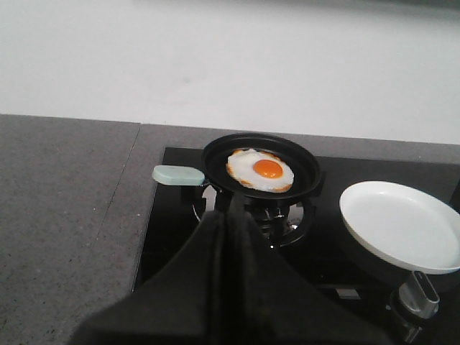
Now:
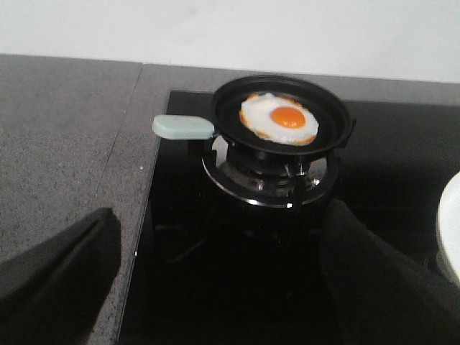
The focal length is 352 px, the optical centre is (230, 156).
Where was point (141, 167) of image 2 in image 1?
[138, 214]
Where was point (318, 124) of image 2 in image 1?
[293, 175]
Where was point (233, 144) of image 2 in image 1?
[221, 190]
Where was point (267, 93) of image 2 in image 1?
[250, 149]
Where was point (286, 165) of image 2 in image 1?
[266, 209]
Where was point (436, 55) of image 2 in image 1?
[399, 118]
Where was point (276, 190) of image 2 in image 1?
[259, 233]
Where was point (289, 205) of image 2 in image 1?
[271, 247]
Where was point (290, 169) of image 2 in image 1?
[269, 213]
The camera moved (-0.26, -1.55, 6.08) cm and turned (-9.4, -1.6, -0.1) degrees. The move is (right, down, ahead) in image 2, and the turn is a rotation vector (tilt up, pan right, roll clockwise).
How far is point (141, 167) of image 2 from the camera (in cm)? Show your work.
In image 1: (138, 214)
Lens distortion: small
Without the rotation = (138, 214) rotated by (9.4, 1.6, 0.1) degrees = (150, 155)
Parallax in y = 155 − 167 = -12 px
Pixels from centre = 155 − 156 = -1 px
Depth = (focal length × move down − pixels from centre × move ahead) / parallax = (352 × (-1.55) − (-1) × 6.08) / (-12) = (-545.6 − (-6.08)) / (-12) = -539.52 / (-12) = 45.0 cm
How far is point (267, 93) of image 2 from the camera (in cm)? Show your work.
In image 1: (250, 149)
Lens distortion: small
Without the rotation = (250, 149) rotated by (9.4, 1.6, 0.1) degrees = (260, 90)
Parallax in x = 260 − 267 = -7 px, too small to triangulate
Depth by eye ≈ 45.8 cm
